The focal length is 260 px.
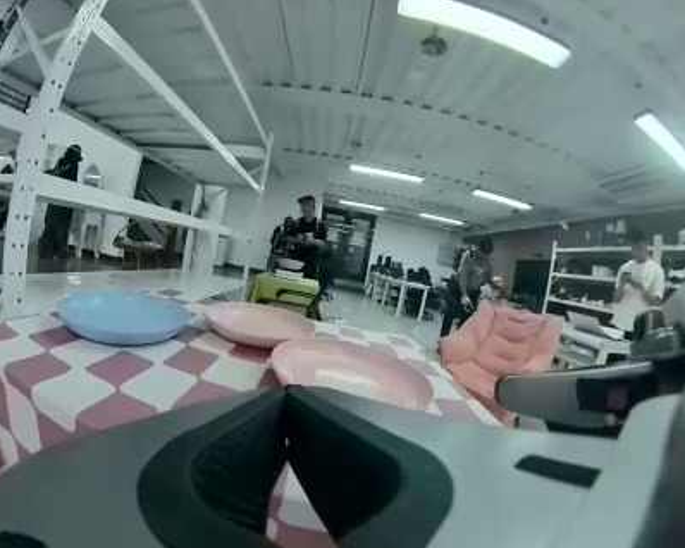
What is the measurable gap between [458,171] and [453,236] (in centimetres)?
179.5

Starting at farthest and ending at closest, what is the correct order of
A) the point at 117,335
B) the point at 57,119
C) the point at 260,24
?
the point at 57,119, the point at 260,24, the point at 117,335

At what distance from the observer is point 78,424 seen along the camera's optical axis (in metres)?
0.146

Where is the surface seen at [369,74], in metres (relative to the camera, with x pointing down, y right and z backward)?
(-2.043, 0.365, -2.328)

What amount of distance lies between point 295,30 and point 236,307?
2497mm

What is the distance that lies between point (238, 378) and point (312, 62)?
116.44 inches

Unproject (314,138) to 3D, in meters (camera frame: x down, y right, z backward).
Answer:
(-2.246, -0.404, -3.994)

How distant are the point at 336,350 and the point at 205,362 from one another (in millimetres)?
243

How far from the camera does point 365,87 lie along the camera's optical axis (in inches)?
100.19

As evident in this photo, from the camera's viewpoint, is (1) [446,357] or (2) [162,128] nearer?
(2) [162,128]

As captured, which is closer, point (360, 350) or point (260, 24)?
point (360, 350)

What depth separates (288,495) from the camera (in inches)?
6.92

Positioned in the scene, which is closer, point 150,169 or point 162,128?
point 162,128

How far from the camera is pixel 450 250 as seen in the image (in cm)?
585.4

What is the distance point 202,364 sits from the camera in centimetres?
33.8

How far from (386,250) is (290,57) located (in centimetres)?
413.8

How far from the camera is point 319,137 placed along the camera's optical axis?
391.5 cm

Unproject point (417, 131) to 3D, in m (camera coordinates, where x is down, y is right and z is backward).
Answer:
(-1.927, 1.094, -3.348)

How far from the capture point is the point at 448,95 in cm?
247.0

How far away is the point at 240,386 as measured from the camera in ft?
1.036

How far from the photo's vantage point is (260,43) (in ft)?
6.202

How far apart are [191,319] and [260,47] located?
2.766 metres

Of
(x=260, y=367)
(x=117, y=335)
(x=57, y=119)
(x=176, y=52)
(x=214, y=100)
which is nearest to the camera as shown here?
(x=117, y=335)
